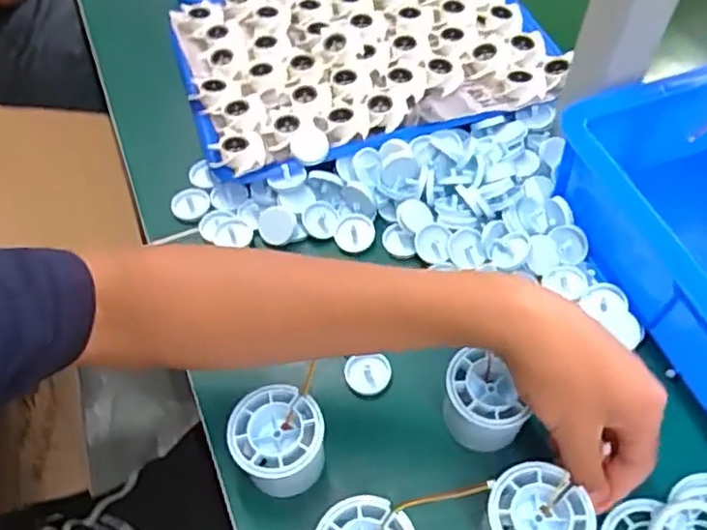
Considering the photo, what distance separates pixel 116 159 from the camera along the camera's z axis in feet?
2.472

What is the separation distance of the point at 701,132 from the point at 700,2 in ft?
1.663

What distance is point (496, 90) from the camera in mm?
573

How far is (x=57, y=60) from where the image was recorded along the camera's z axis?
0.986 metres

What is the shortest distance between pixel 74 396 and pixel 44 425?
6.0 cm

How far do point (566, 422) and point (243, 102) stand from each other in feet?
1.212

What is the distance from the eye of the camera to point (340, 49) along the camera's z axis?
57.7cm

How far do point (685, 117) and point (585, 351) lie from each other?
269 mm

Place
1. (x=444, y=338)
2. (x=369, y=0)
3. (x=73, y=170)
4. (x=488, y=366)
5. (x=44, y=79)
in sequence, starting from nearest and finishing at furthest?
(x=444, y=338)
(x=488, y=366)
(x=369, y=0)
(x=73, y=170)
(x=44, y=79)

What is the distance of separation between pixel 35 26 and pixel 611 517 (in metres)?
0.962

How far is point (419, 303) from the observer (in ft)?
1.078

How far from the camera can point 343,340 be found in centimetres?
35.2

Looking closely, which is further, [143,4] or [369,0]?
[143,4]

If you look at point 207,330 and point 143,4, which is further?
point 143,4

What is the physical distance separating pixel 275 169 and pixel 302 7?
20.4cm

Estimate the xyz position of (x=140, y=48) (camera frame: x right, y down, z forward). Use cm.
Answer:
(-28.3, -28.7, 86.4)

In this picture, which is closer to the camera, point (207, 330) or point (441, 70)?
point (207, 330)

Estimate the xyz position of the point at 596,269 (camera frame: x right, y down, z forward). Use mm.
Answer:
(180, 3, 484)

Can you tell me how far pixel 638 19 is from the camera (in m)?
0.442

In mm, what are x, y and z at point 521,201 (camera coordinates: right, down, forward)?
(130, -49, 502)

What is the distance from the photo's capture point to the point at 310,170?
526 mm

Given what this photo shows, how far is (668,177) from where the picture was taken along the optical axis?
1.747 feet

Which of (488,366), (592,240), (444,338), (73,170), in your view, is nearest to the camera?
(444,338)
